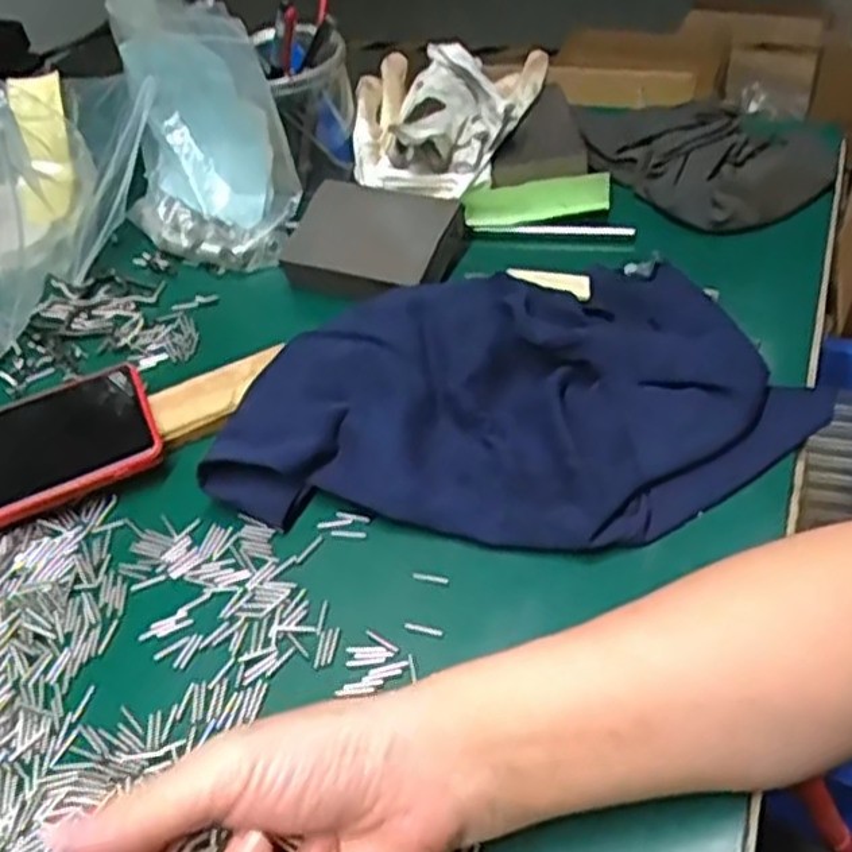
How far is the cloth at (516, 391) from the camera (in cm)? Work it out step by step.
Edges: (208, 451), (833, 403)
True size ≈ 32.8 cm
Apparent size = √((833 − 208)² + (451 − 403)²) = 627 px
Focal length ≈ 900 px
Depth = focal length × true size ÷ apparent size = 900 × 32.8 ÷ 627 = 47.1 cm
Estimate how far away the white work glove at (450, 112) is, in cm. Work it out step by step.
Edges: (355, 92), (540, 91)
True size ≈ 12.9 cm
Apparent size = √((540 − 355)² + (92 − 91)²) = 185 px
Depth = focal length × true size ÷ apparent size = 900 × 12.9 ÷ 185 = 62.8 cm
